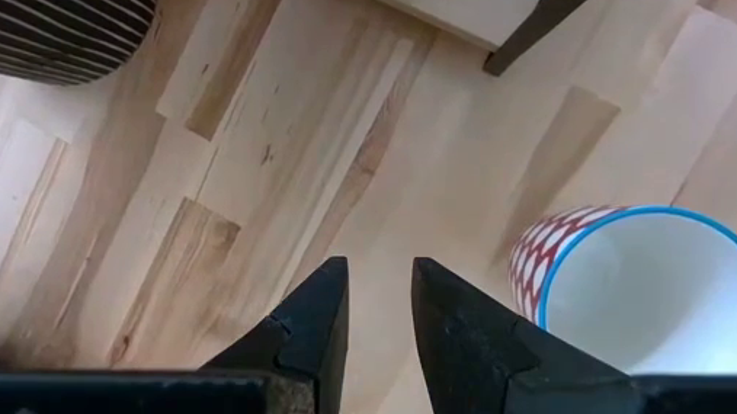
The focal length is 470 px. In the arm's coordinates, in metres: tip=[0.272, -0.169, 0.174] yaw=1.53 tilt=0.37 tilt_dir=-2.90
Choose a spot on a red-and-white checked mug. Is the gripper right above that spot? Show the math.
Red-and-white checked mug: at (638, 279)
Spot straight below the gripper: (392, 229)
Offset right in the picture ≈ 0.116 m
Offset up in the picture ≈ -0.019 m
Picture right, in the arm's axes = (cos(yaw), sin(yaw)) = (cos(1.53), sin(1.53)) = (0.041, 0.999)
Picture up, in the arm's axes = (-sin(yaw), cos(yaw)) = (-0.999, 0.041)
Move = offset right × picture right + offset up × picture up = 0.116 × (0.041, 0.999) + (-0.019) × (-0.999, 0.041) = (0.024, 0.115) m
Goal = tip + move = (0.272, -0.169) + (0.024, 0.115) = (0.296, -0.054) m
Distance to move = √(0.024² + 0.115²) = 0.117 m
Lined up (within 0.02 m)? 0.117 ≥ 0.02, so no
